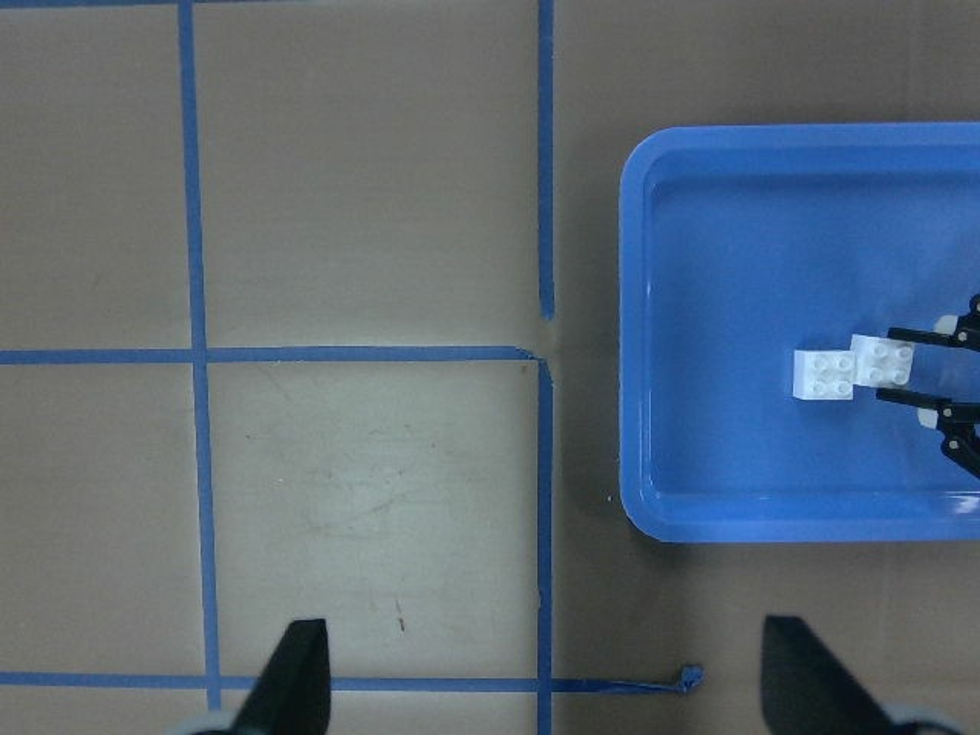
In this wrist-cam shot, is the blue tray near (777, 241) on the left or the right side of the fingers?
I'm going with right.
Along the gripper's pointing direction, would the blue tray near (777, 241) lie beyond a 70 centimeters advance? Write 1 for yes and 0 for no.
0
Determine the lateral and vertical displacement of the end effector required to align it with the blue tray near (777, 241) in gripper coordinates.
Move 17.5 centimeters right and 10.8 centimeters up.
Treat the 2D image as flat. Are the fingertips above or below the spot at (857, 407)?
The fingertips appear below the spot at (857, 407) in the 2D image.
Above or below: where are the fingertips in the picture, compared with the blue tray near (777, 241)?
In the picture, the fingertips are below the blue tray near (777, 241).
